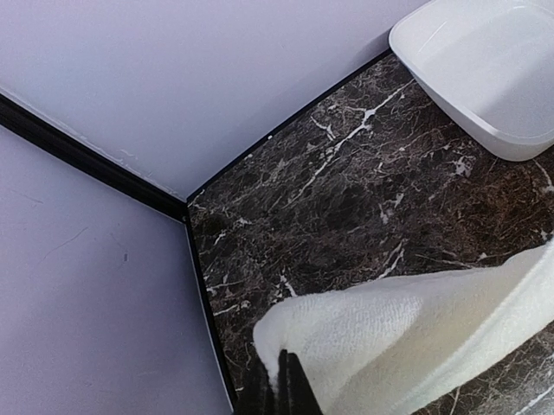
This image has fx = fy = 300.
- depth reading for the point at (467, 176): 0.298 metres
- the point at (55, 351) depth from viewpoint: 0.232 metres
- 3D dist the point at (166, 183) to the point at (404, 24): 0.496 metres
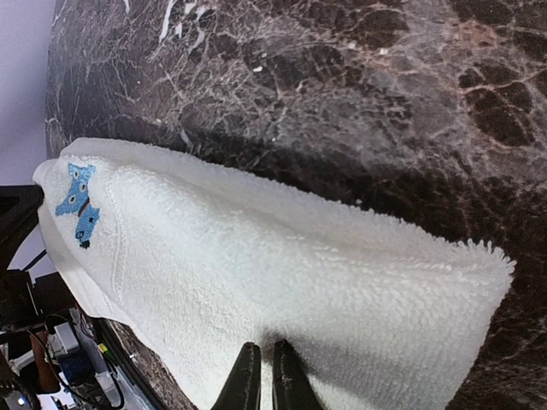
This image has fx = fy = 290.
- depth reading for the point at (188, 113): 0.111 metres
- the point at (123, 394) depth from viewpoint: 0.366 metres
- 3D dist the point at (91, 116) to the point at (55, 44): 0.246 metres
